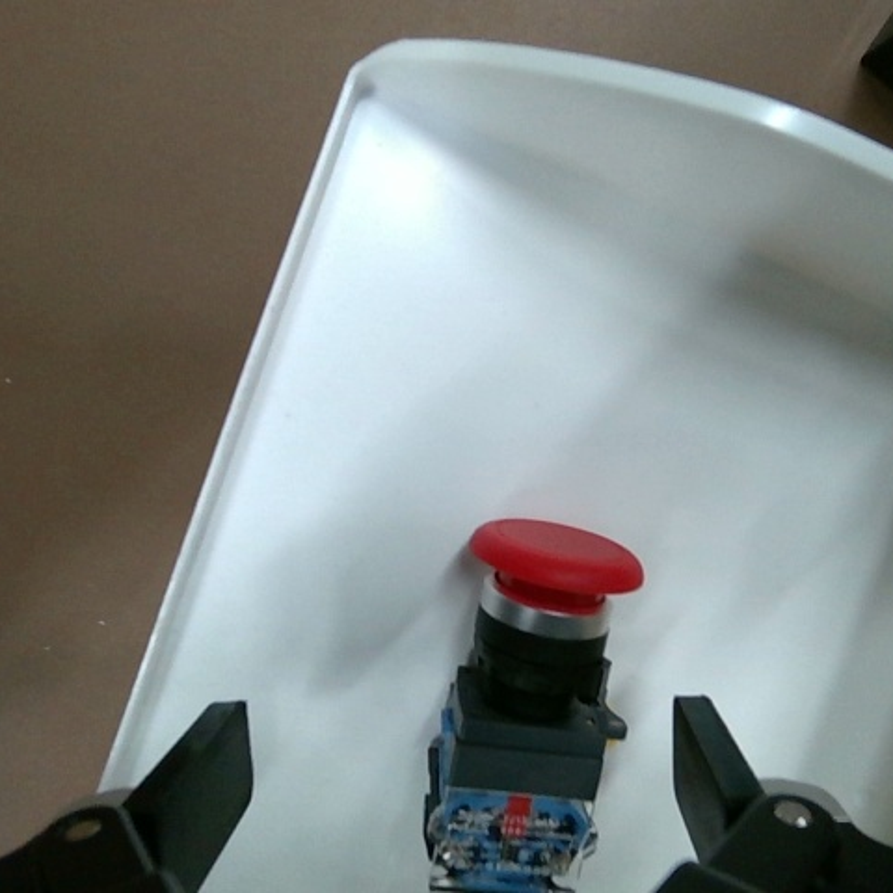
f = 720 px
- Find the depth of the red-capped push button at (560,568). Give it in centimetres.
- 14.5 cm.
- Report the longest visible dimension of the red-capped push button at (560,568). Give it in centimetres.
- 3.6 cm.
